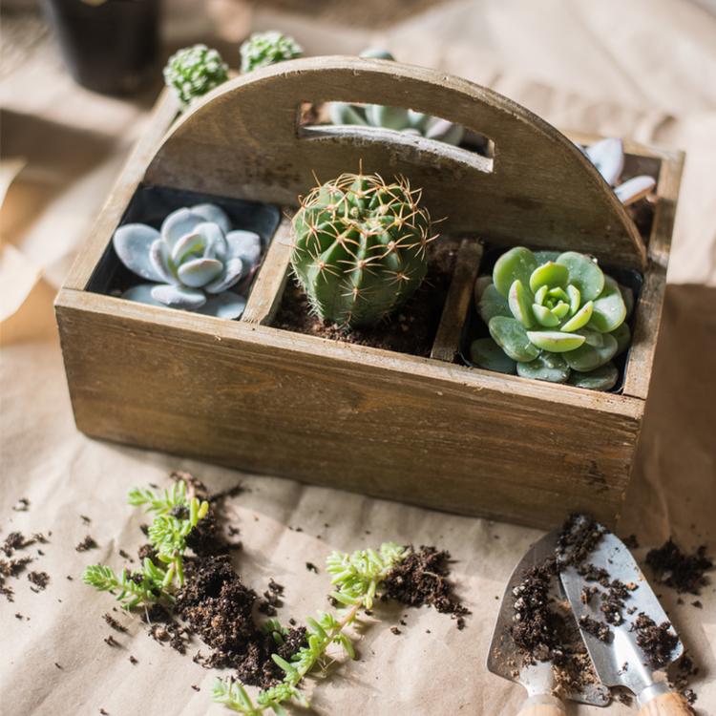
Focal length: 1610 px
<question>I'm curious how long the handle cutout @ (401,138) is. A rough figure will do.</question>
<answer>9cm</answer>
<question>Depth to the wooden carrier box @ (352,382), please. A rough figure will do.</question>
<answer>69cm</answer>
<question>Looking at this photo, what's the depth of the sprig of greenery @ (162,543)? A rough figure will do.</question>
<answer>70cm</answer>
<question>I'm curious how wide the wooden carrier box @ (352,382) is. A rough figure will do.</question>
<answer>26cm</answer>
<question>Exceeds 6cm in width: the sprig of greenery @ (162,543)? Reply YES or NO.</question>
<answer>NO</answer>
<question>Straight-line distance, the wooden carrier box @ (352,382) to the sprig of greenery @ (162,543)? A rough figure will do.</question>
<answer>11cm</answer>
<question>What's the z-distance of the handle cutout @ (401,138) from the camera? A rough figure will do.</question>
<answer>71cm</answer>
